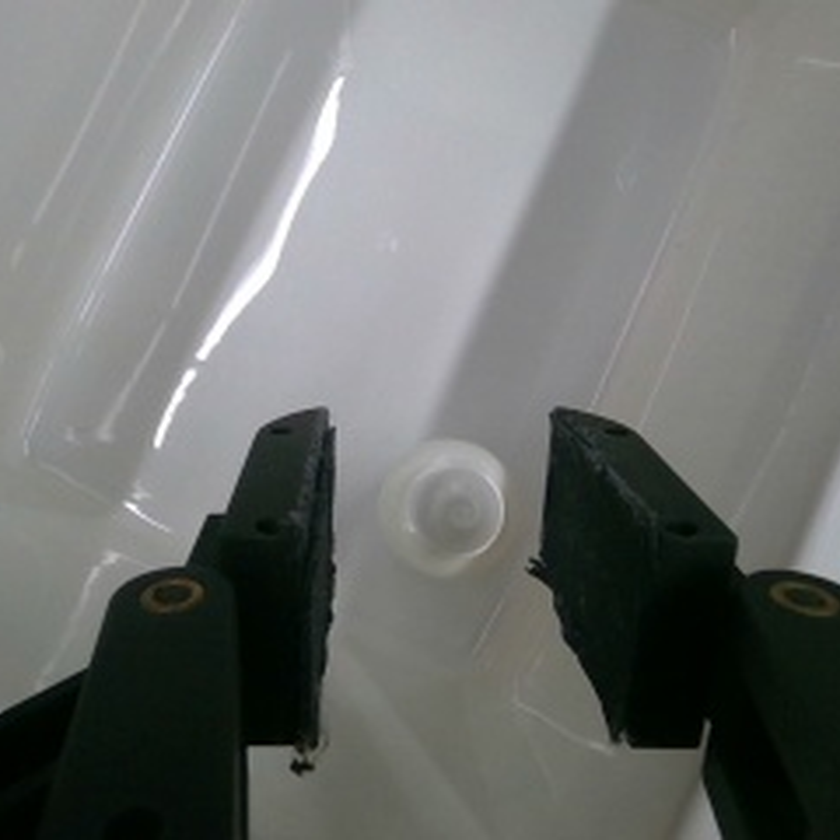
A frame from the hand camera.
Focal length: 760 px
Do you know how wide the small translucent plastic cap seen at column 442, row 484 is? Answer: 1.5 in
